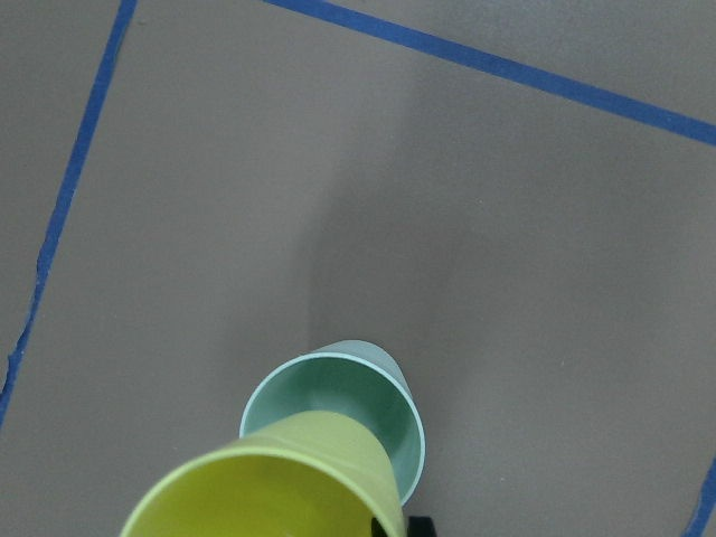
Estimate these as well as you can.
Question: Find the depth of the surface at (629,471).
Options: 437 millimetres | 116 millimetres | 180 millimetres | 281 millimetres
Answer: 281 millimetres

Question: Camera distance of the surface at (59,226)?
Options: 311 millimetres | 1422 millimetres | 3040 millimetres | 665 millimetres
Answer: 311 millimetres

Question: Work out how far the surface at (210,408) is from the camera's viewpoint.
Options: 304 millimetres | 496 millimetres
Answer: 304 millimetres

